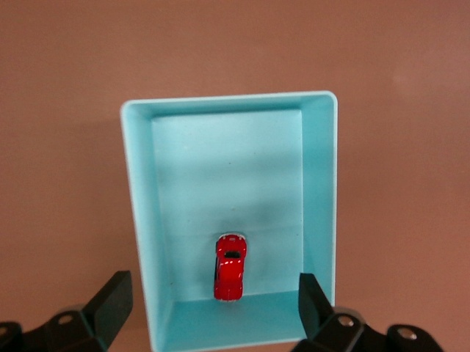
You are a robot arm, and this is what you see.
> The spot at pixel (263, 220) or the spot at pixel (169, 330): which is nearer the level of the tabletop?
the spot at pixel (263, 220)
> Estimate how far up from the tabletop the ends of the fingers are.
27.0 cm
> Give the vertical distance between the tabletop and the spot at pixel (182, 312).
2.1 cm
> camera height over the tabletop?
42.1 cm
